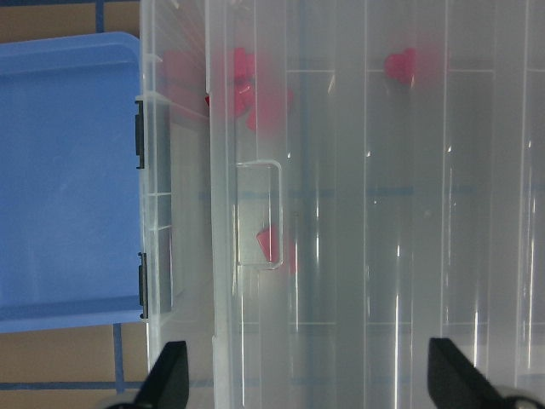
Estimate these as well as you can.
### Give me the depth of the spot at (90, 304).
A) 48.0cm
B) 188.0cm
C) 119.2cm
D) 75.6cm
A

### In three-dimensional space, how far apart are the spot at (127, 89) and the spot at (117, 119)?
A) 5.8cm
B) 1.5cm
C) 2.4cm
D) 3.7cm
D

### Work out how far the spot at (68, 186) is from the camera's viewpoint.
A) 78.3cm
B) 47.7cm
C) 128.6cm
B

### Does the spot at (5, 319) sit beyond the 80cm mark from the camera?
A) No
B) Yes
A

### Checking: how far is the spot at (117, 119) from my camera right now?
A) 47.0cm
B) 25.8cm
A

